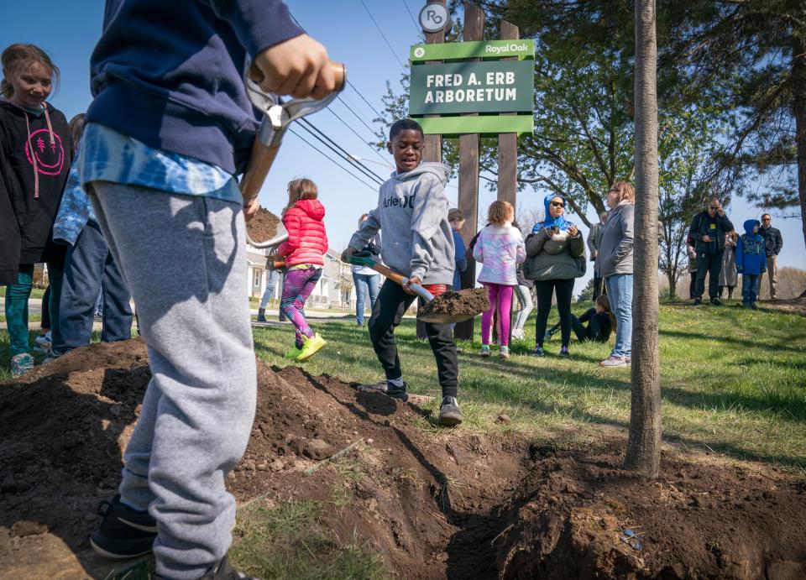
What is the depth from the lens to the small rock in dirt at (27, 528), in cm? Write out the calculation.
Edges: (11, 528), (48, 528)
Real size parallel to the image plane ≈ 11.4 cm
Size in pixels = 48 - 11 = 37 px
Focal length ≈ 540 px
Depth = focal length · real size / size in pixels = 540 · 11.4 / 37 = 166.4 cm
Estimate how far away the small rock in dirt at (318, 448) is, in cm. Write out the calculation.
Edges: (302, 449), (334, 449)
Real size parallel to the image plane ≈ 15.5 cm
Size in pixels = 334 - 302 = 32 px
Depth = focal length · real size / size in pixels = 540 · 15.5 / 32 = 261.6 cm
